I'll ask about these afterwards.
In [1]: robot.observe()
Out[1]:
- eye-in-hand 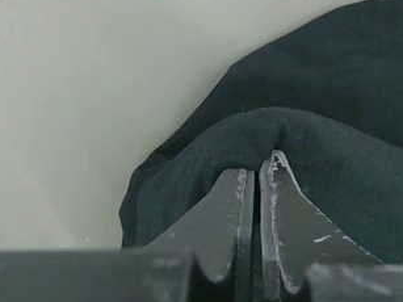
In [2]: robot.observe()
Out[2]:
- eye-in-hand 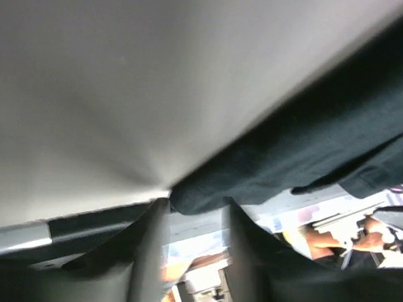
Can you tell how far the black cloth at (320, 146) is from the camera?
Around 11 centimetres.
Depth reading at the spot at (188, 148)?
Around 12 centimetres.
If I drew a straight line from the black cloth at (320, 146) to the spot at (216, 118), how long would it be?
Around 4 centimetres.
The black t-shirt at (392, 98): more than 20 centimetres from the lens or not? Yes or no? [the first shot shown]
Yes.
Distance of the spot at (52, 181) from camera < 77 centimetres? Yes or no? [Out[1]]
Yes.
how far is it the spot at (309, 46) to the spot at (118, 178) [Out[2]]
Around 8 centimetres.
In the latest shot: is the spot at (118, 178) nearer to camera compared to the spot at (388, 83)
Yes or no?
No.
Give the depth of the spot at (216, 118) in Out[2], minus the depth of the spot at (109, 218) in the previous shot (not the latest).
-27 centimetres.
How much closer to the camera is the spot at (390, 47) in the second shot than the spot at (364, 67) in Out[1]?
26 centimetres.
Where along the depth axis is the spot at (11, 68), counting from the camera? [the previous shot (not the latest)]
Around 38 centimetres.
